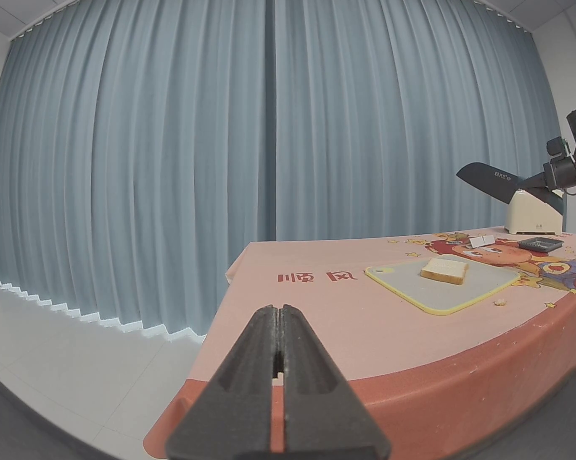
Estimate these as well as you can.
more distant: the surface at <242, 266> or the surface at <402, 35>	surface at <402, 35>
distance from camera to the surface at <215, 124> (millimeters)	1088
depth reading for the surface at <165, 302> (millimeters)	1236
